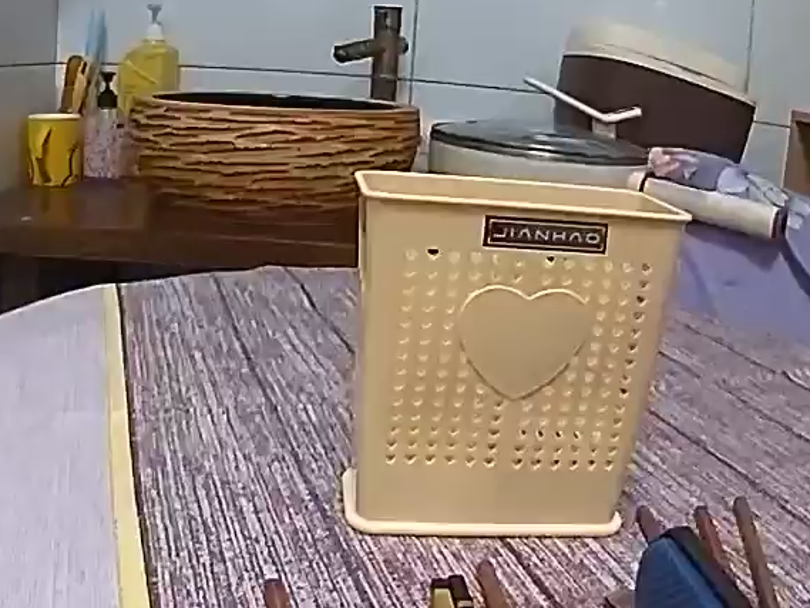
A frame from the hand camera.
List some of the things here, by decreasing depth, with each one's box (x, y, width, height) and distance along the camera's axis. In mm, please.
yellow cup: [24, 112, 59, 75]; 1261 mm
woven basin: [132, 91, 288, 121]; 1007 mm
beige plastic utensil holder: [343, 172, 346, 363]; 361 mm

